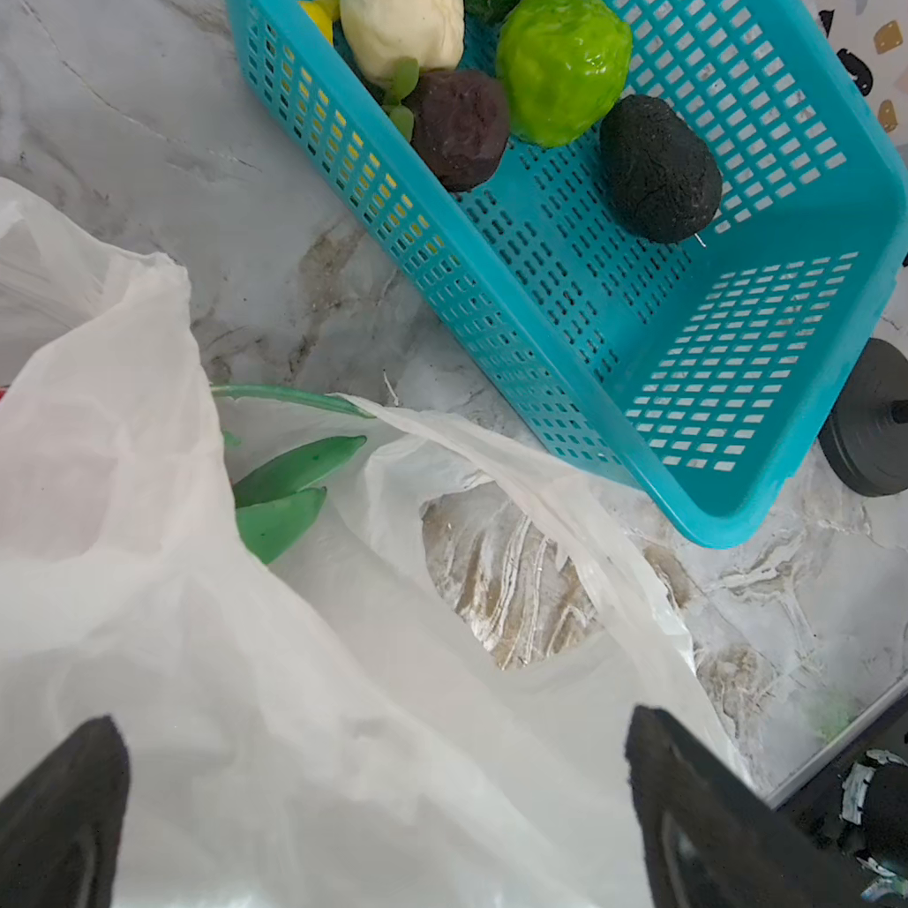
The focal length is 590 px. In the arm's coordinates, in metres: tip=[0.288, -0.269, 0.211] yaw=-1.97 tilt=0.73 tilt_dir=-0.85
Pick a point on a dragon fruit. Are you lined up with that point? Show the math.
Dragon fruit: pixel (285, 476)
Spot straight below the gripper: (215, 610)
Gap right in the image ≈ 0.022 m
Gap up in the image ≈ 0.056 m
Image right, in the arm's axes = (cos(yaw), sin(yaw)) = (cos(-1.97), sin(-1.97)) = (-0.389, -0.921)
Image up, in the arm's axes = (-sin(yaw), cos(yaw)) = (0.921, -0.389)
Move = gap right × image right + gap up × image up = 0.022 × (-0.389, -0.921) + 0.056 × (0.921, -0.389) = (0.043, -0.042) m
Goal = tip + move = (0.288, -0.269) + (0.043, -0.042) = (0.331, -0.311) m
Length of the move = √(0.043² + (-0.042)²) = 0.060 m
Lined up (within 0.02 m)? 0.060 ≥ 0.02, so no
